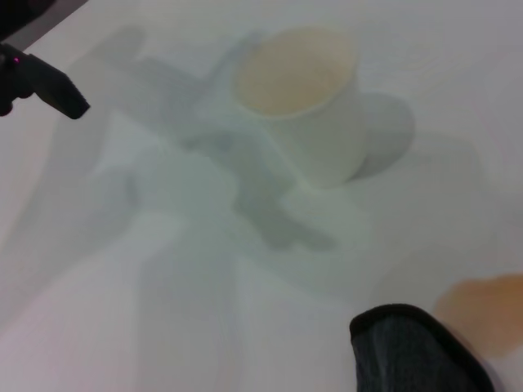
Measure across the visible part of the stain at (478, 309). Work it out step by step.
True span ≈ 3.9 cm
Endpoints: (478, 280), (478, 354)
Span in the image = 354 − 280 = 74 px
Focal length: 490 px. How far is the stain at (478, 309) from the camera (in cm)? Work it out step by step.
Depth = focal length × true span ÷ span in the image = 490 × 3.9 ÷ 74 = 25.8 cm
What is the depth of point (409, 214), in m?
0.304
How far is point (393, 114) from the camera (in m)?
0.349
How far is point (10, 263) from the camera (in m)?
0.409
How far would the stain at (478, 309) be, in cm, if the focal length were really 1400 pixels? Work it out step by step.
Depth = focal length × true span ÷ span in the image = 1400 × 3.9 ÷ 74 = 73.8 cm
